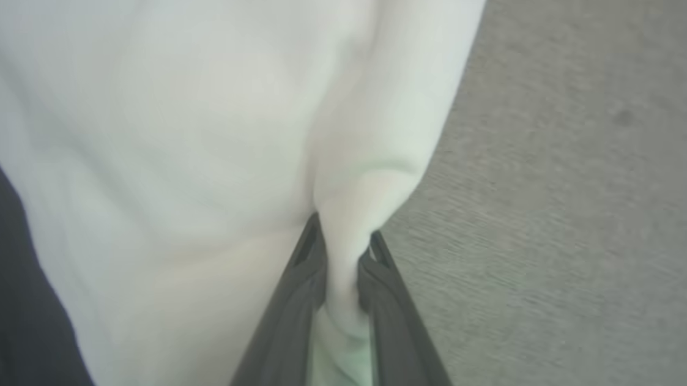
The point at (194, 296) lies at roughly 10.2 cm from the camera.
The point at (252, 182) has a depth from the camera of 10.5 cm.
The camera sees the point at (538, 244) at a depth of 12.9 cm.
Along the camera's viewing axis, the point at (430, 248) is 12.4 cm out.
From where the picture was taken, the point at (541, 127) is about 13.0 cm away.
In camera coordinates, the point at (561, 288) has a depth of 13.1 cm.
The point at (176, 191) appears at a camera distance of 10.5 cm.
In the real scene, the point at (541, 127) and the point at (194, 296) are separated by 15.2 cm, point to point.
